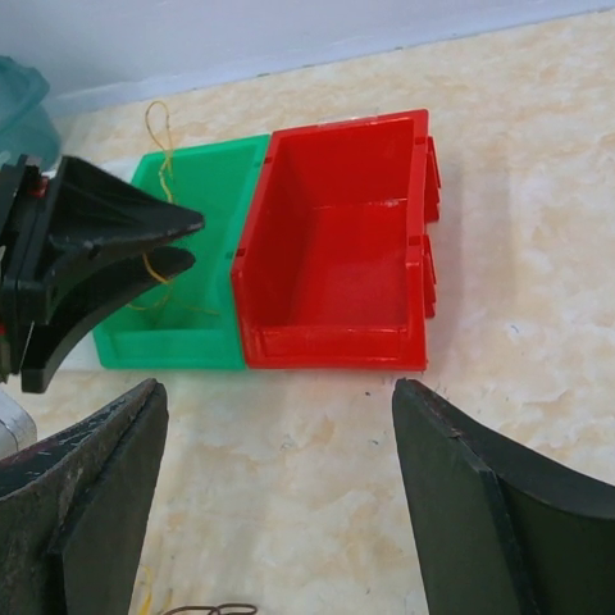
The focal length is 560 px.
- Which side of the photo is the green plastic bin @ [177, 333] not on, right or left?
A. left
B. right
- B
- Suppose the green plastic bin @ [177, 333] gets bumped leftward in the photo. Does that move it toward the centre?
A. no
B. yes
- A
